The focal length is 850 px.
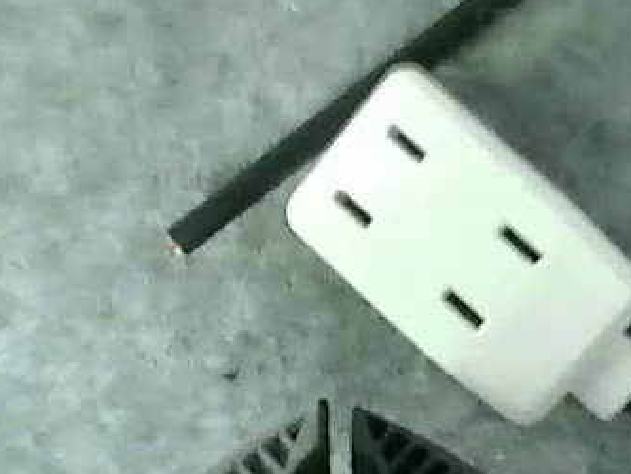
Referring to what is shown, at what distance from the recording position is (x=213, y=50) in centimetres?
15.3

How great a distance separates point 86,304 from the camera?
162mm

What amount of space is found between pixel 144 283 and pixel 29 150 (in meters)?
0.032

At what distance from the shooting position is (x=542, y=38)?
0.442 ft

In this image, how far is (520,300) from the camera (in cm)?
11.5

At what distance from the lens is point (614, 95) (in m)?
0.131

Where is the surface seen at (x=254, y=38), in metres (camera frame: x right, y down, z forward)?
(-0.010, -0.033, 0.150)

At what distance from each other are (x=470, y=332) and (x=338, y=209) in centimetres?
2.6

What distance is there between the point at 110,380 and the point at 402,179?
2.81 inches

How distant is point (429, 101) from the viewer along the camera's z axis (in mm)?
121

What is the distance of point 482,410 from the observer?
5.40 inches

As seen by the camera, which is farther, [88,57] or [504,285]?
[88,57]

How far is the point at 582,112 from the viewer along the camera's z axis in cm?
13.3

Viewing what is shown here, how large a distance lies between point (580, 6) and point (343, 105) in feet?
0.134

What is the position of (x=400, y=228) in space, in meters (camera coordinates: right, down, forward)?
(0.012, -0.001, 0.121)

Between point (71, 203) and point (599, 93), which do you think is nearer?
point (599, 93)

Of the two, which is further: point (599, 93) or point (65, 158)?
point (65, 158)
